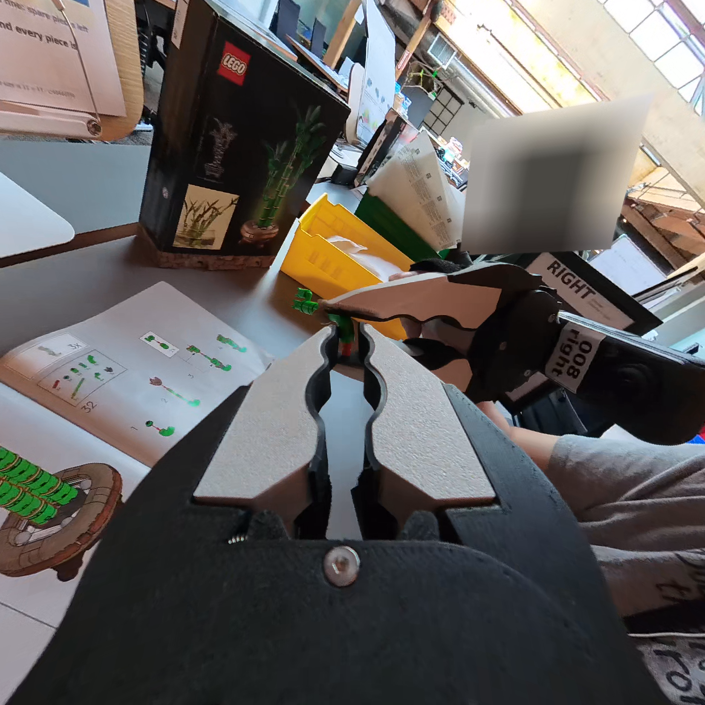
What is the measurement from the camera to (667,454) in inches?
12.41

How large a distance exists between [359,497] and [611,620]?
13.05 inches

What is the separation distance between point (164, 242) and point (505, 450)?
0.43 m

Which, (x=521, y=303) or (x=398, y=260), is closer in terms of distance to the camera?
(x=521, y=303)

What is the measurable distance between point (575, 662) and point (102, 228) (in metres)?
0.52

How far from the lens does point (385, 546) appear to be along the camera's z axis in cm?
5.2

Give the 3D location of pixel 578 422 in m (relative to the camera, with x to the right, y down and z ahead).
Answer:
(0.957, 0.296, 1.288)

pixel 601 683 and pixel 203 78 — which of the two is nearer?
pixel 601 683

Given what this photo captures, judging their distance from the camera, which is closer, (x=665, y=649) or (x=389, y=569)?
(x=389, y=569)

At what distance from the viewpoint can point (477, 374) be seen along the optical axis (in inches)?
7.87

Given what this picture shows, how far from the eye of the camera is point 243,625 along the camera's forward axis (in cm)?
4.3

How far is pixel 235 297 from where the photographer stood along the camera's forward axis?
0.44 m

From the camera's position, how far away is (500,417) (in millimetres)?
388

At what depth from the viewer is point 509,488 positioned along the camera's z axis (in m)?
0.07

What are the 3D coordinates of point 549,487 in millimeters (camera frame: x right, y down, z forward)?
(43, 30, 66)

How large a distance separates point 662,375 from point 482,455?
0.13 metres

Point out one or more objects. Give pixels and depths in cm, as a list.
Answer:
- open booklet (118, 368): 28.4 cm

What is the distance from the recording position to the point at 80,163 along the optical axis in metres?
0.42
